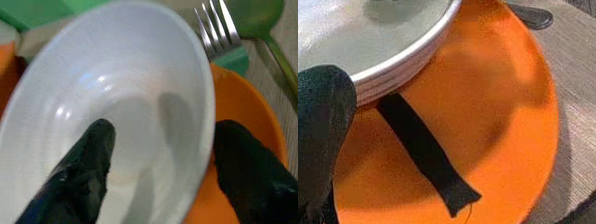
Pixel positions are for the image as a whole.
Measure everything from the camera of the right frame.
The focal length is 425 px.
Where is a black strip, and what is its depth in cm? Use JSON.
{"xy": [423, 154], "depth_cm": 24.1}
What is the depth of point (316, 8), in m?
0.304
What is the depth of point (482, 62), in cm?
27.9
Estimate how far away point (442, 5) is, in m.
0.265
